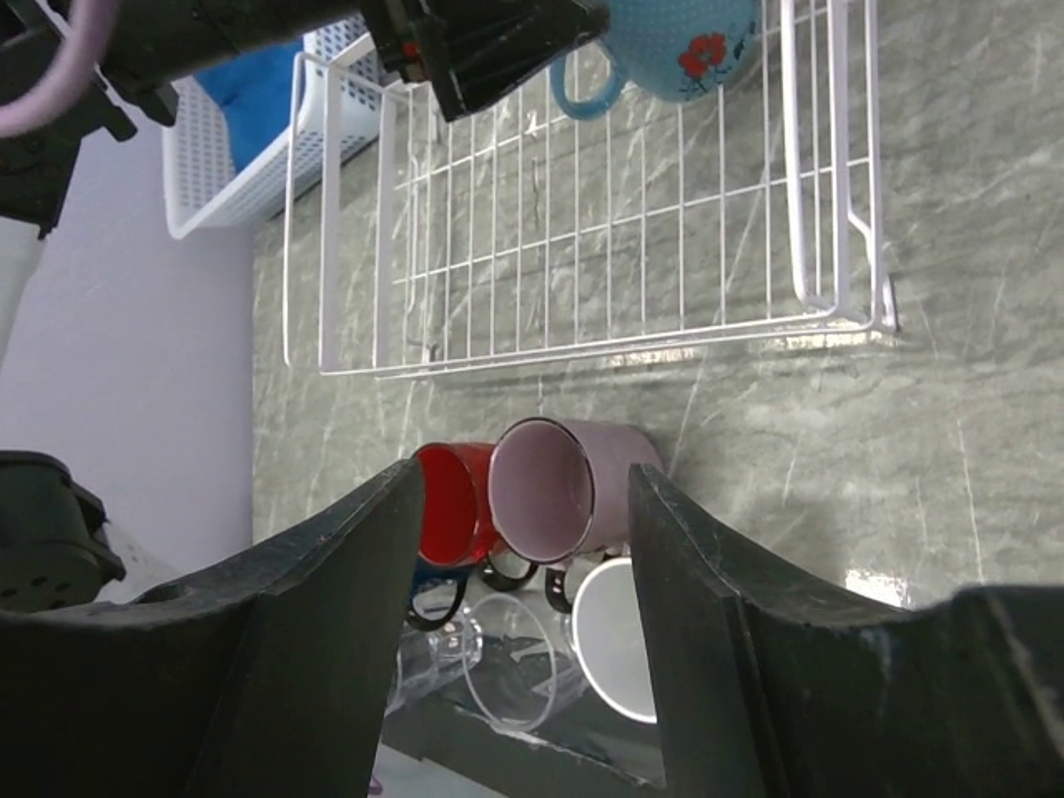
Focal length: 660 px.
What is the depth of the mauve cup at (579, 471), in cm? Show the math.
Physical size ≈ 10.5 cm
Endpoints: (514, 551), (618, 424)
Apparent size = √((618 - 514)² + (551 - 424)²) = 164 px
Depth = focal length × physical size / apparent size = 660 × 10.5 / 164 = 42.3 cm
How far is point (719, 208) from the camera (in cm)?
42.0
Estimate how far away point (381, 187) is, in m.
0.653
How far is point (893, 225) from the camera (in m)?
0.351
